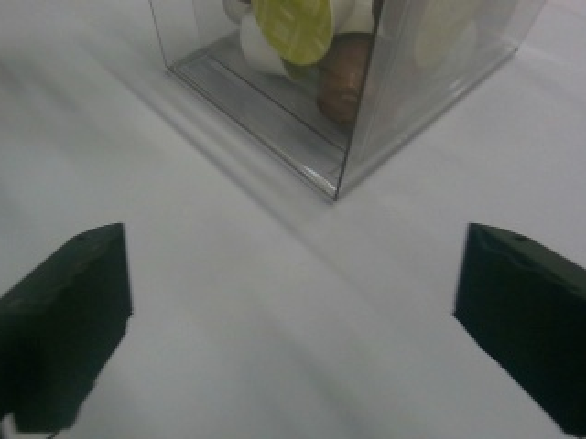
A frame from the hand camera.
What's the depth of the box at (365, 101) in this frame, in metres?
The depth is 0.158 metres.
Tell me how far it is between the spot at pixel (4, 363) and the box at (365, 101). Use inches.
Looks like 5.6 inches.
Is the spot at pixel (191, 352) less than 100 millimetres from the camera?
No.
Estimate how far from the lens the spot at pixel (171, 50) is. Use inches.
10.3 inches or so.
